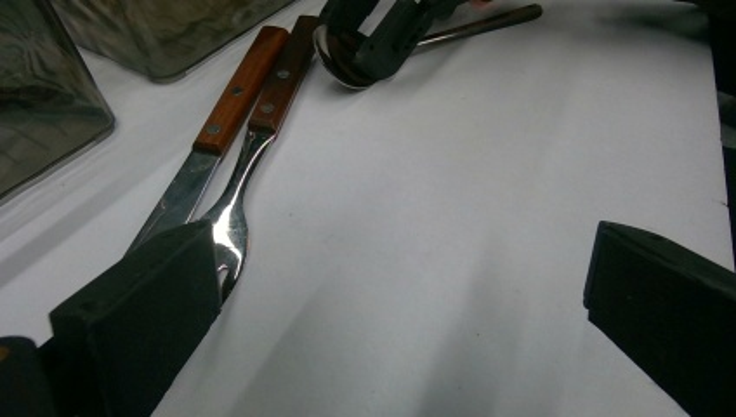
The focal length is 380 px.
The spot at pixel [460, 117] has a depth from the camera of 195 mm.
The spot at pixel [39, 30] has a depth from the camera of 129 mm.
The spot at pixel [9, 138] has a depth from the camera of 134 mm.
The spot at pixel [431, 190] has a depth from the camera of 164 mm.
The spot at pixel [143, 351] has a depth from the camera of 63 mm.
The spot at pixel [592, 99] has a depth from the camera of 214 mm.
